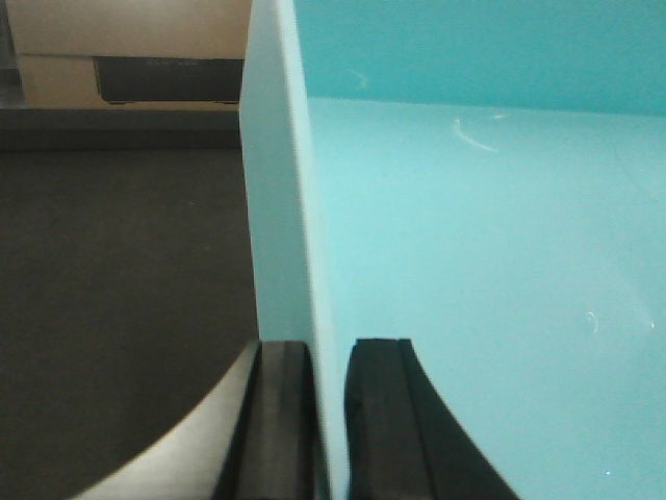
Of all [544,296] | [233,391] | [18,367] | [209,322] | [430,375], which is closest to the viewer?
[233,391]

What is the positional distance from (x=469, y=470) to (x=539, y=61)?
0.740 feet

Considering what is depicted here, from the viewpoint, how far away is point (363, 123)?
0.245 meters

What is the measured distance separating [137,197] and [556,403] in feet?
2.331

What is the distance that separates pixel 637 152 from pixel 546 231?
0.085m

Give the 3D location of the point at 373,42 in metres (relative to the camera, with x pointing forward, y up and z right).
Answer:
(0.223, 0.081, 0.022)

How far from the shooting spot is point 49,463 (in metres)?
0.479

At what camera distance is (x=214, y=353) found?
0.602 metres

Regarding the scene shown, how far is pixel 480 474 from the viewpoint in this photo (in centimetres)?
7.1

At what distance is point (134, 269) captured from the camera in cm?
68.7

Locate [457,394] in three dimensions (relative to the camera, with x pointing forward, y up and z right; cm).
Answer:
(20.4, -6.5, 5.3)

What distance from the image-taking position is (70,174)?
2.666 ft

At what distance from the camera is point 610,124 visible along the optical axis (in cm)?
28.3

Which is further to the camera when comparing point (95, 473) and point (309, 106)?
point (95, 473)

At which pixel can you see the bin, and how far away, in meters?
(467, 260), 0.227 meters

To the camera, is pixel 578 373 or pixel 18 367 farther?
pixel 18 367

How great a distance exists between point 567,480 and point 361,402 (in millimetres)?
162

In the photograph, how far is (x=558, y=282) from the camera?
0.773 ft
